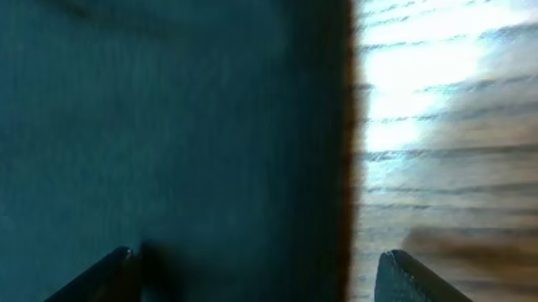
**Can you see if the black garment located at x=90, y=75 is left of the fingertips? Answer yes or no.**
Yes

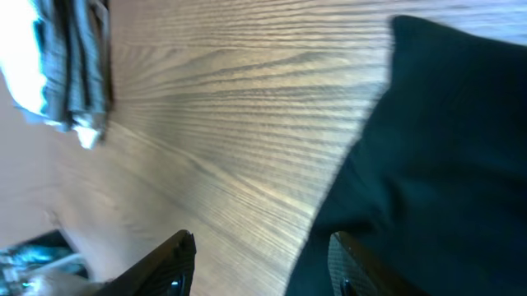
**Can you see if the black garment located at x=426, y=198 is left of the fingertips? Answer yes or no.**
No

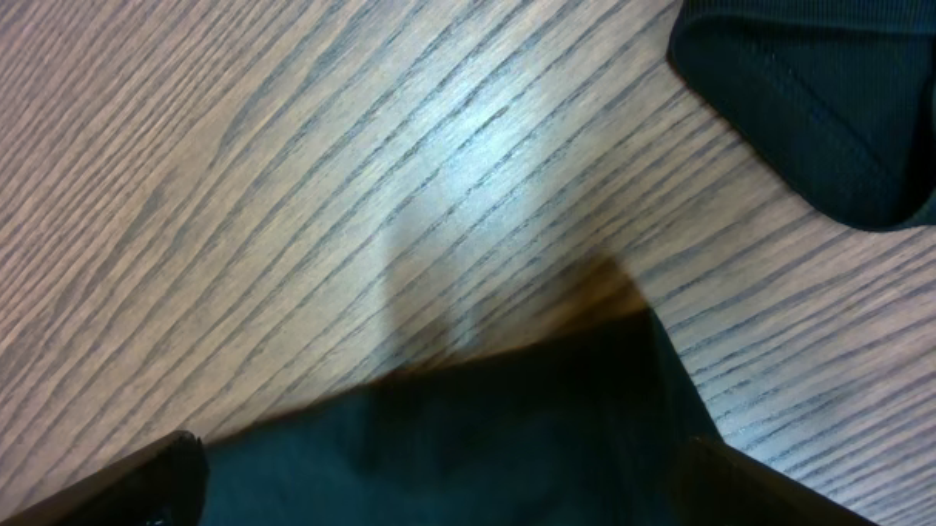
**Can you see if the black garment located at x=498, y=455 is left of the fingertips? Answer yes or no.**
No

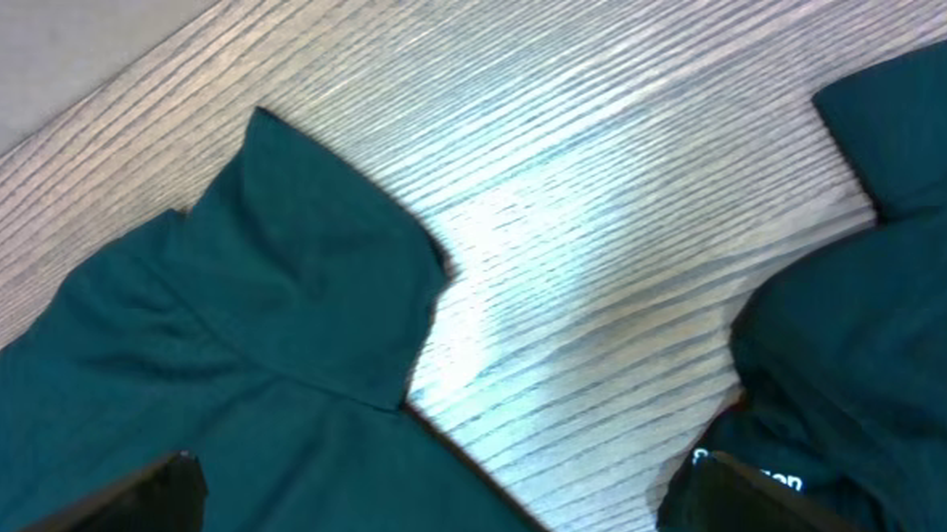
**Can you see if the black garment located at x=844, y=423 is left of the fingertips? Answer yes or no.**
No

